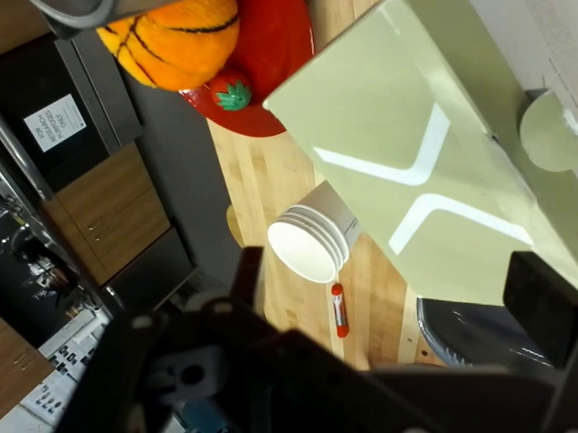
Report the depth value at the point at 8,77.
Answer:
222.5 centimetres
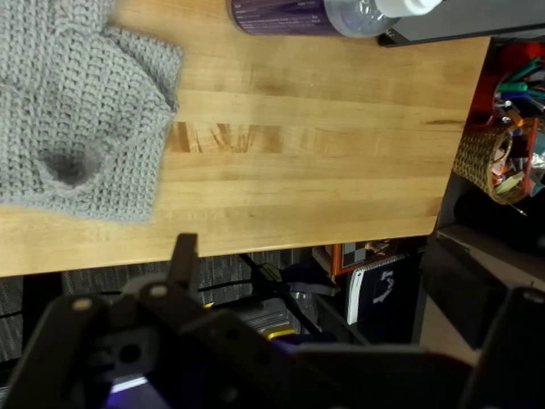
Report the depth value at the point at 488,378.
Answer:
8.0 centimetres
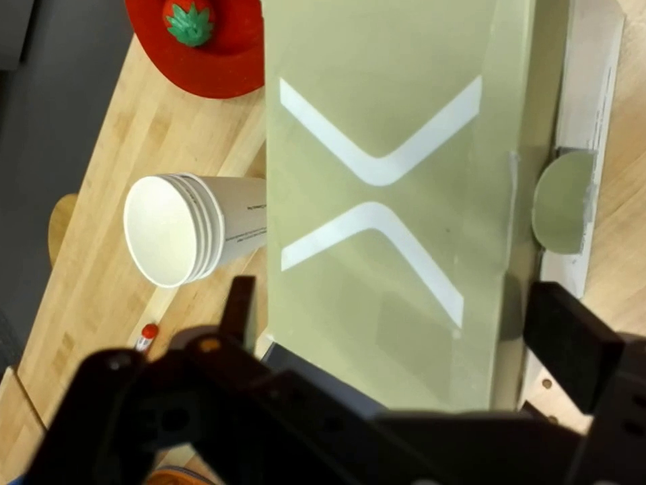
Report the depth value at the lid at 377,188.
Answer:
17.8 centimetres
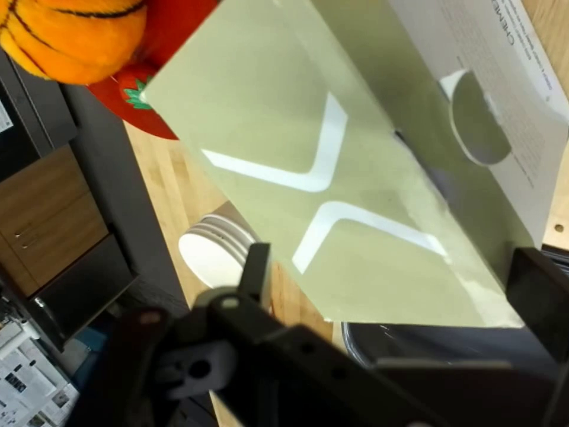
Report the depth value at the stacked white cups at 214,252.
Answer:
37.0 centimetres
